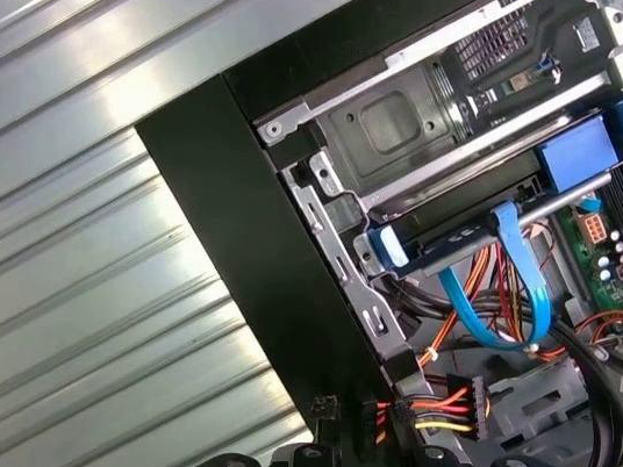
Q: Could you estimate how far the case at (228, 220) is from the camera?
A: 16.4cm
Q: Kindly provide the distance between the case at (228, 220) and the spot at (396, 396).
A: 9.2cm
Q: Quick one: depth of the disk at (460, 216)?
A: 18.3cm
